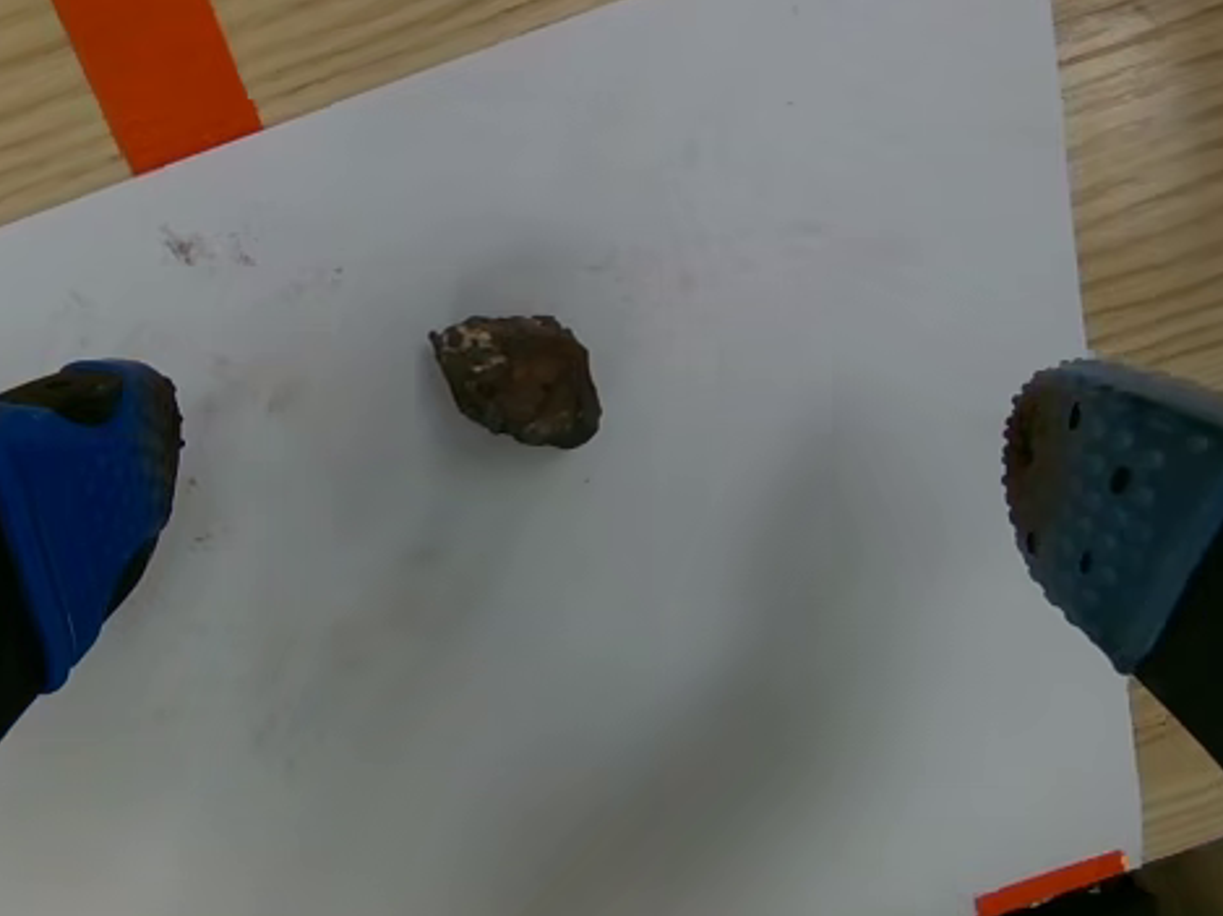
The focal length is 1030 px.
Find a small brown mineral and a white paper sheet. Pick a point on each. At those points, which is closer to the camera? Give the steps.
Small brown mineral: at (517, 371), depth: about 14.7 cm
White paper sheet: at (681, 716), depth: about 19.6 cm
Depths: 14.7 < 19.6
Closer: small brown mineral
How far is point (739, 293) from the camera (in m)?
0.165
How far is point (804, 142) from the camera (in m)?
0.157
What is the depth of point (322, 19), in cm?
14.3
